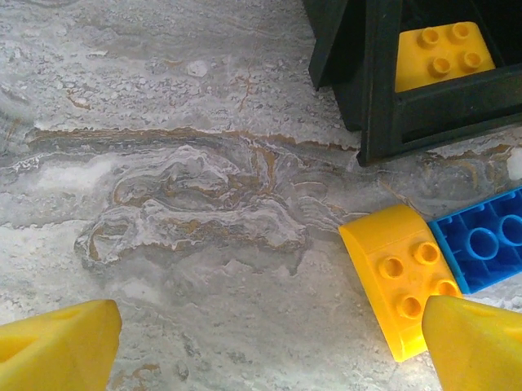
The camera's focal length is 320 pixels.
The arm must reach the blue lego at pixel (479,238), starting from the yellow brick at pixel (400,262); which direction across the image is that, right or left? -> right
Suppose the blue lego at pixel (479,238) and the yellow brick at pixel (400,262) switched positions. On which side of the blue lego at pixel (479,238) would the yellow brick at pixel (400,262) then be, left or right? -> right
